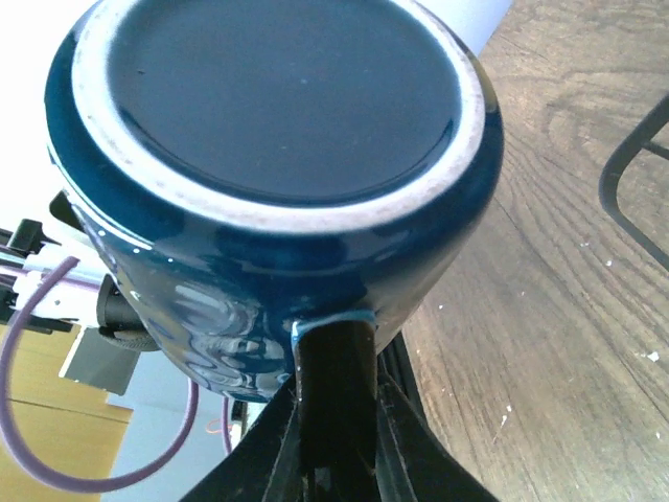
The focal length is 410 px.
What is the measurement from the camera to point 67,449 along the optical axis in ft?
7.641

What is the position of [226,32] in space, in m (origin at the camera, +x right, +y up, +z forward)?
(-0.019, 0.039, 0.073)

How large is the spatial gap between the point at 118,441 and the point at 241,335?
292.6 cm

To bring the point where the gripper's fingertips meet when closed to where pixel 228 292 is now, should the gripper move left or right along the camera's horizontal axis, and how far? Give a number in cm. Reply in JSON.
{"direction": "left", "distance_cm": 1.7}

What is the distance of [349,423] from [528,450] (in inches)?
11.02

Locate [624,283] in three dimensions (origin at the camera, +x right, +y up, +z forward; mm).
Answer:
(190, -22, 263)

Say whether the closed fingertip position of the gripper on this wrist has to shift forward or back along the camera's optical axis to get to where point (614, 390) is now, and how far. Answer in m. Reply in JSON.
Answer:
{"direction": "forward", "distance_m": 0.151}

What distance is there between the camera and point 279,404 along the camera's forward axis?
0.075m

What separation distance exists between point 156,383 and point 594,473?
2.675 metres

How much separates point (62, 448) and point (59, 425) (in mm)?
132

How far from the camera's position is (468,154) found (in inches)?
2.76

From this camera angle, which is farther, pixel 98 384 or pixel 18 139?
pixel 98 384

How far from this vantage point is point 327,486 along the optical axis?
6.7 centimetres

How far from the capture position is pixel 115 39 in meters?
0.069

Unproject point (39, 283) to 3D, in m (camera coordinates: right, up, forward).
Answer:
(-0.252, -0.028, 0.346)

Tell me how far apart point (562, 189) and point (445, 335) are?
0.568ft

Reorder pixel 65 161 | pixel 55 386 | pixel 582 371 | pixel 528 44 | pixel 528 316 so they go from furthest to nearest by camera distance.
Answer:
pixel 55 386
pixel 528 44
pixel 528 316
pixel 582 371
pixel 65 161

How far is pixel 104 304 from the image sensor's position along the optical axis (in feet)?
0.862

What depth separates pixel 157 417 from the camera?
2607 mm

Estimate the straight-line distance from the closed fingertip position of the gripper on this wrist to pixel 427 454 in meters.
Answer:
0.039

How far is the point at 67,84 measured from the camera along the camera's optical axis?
0.211 ft

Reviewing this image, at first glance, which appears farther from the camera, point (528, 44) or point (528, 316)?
point (528, 44)

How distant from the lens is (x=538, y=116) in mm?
396

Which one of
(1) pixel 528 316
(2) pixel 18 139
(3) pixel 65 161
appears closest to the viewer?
(3) pixel 65 161

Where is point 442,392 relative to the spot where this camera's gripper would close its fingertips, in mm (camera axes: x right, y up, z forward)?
(103, -100, 290)

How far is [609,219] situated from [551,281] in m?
0.061

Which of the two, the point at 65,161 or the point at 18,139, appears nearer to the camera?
the point at 65,161
